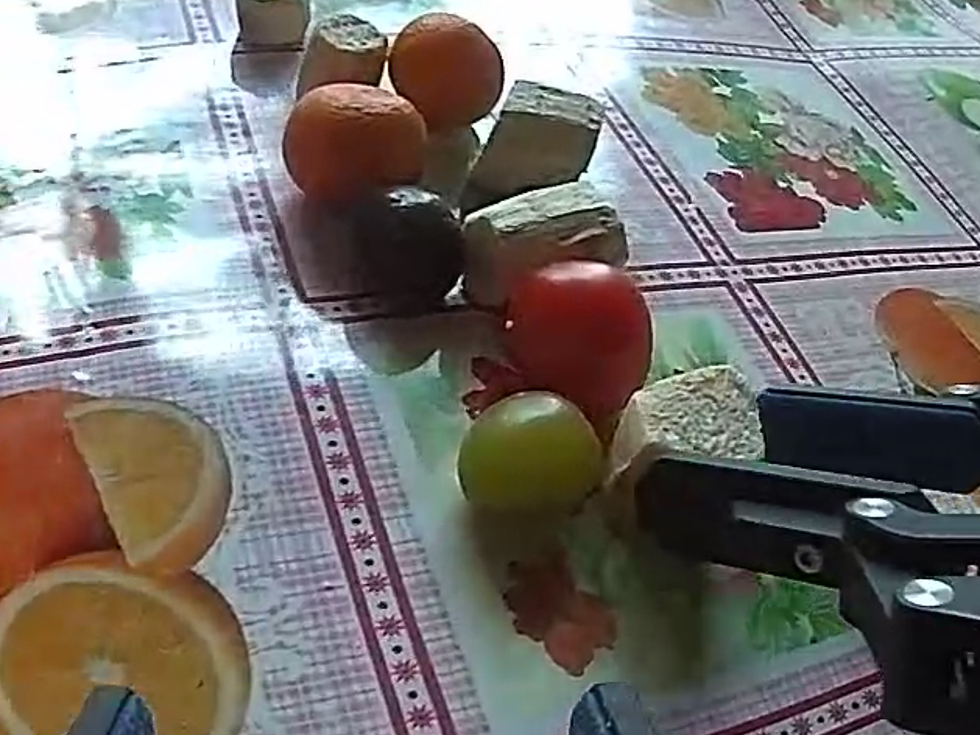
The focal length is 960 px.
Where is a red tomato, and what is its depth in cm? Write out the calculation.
Location: (575, 326)
Opposite edges: (513, 287), (647, 368)
Size in pixels = √((647 - 513)² + (368 - 287)²) = 157 px
Physical size ≈ 3.3 cm
Depth = focal length · physical size / size in pixels = 960 · 3.3 / 157 = 20.2 cm
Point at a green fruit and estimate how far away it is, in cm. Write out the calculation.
Location: (532, 452)
Opposite edges: (458, 453), (603, 453)
Size in pixels = 603 - 458 = 145 px
Physical size ≈ 2.8 cm
Depth = focal length · physical size / size in pixels = 960 · 2.8 / 145 = 18.5 cm
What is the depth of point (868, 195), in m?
0.285
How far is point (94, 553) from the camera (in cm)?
17.6
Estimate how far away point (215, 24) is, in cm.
29.7
